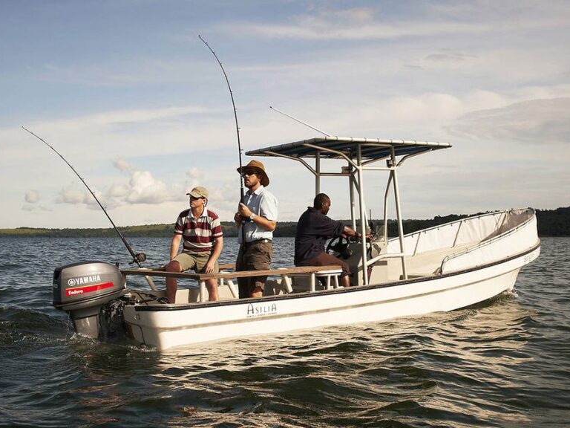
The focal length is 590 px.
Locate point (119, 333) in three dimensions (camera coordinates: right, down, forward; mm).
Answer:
(-2229, 1601, 7845)

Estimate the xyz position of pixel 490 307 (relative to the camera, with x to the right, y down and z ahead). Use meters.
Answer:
(4.12, 1.87, 12.06)

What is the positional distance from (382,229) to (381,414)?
6.57 meters

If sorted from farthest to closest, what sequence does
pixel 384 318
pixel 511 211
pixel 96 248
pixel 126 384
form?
1. pixel 96 248
2. pixel 511 211
3. pixel 384 318
4. pixel 126 384

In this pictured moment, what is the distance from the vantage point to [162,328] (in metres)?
7.29

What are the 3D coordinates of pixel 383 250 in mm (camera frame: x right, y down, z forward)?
(1948, 715, 11852)

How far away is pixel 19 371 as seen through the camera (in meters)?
6.96

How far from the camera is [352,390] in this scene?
248 inches

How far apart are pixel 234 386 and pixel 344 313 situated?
3.19 meters

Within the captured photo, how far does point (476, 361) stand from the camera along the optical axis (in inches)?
308

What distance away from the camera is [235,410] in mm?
5566

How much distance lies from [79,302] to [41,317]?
373 centimetres

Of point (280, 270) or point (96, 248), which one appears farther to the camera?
point (96, 248)

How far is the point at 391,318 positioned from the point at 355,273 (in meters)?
1.01

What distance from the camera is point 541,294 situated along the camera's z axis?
581 inches

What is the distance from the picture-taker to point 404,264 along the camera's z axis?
33.7ft

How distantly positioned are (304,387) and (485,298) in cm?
664

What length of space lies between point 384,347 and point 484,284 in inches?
168

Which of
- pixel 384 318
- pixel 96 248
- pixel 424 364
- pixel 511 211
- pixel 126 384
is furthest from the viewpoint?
pixel 96 248

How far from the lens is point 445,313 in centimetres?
1087

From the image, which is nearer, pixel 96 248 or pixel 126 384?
pixel 126 384

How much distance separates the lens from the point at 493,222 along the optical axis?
15238mm

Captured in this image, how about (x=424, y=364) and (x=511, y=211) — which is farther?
(x=511, y=211)
